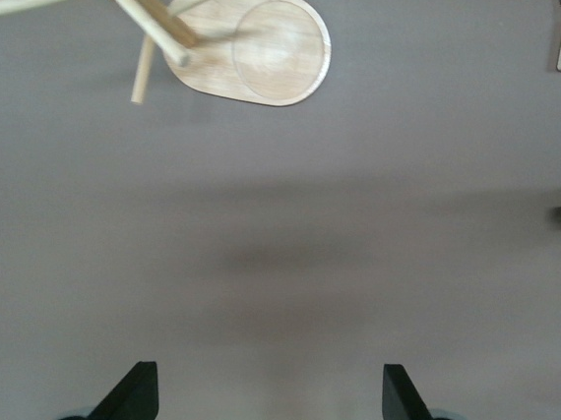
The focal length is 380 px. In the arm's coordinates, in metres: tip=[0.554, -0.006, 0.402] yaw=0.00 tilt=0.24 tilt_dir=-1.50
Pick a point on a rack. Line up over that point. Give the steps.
Rack: at (264, 50)
Going straight down, the gripper lands at: (283, 178)
Error right in the picture ≈ -0.019 m
Error up in the picture ≈ 0.171 m
Picture right, in the arm's axes = (cos(yaw), sin(yaw)) = (cos(0.00), sin(0.00)) = (1.000, 0.000)
Picture up, in the arm's axes = (-sin(yaw), cos(yaw)) = (0.000, 1.000)
Move = error right × picture right + error up × picture up = -0.019 × (1.000, 0.000) + 0.171 × (0.000, 1.000) = (-0.019, 0.171) m
New position = tip + move = (0.554, -0.006) + (-0.019, 0.171) = (0.535, 0.165) m
Distance to move = √((-0.019)² + 0.171²) = 0.172 m
Lined up before the move (within 0.02 m)? 0.172 ≥ 0.02, so no
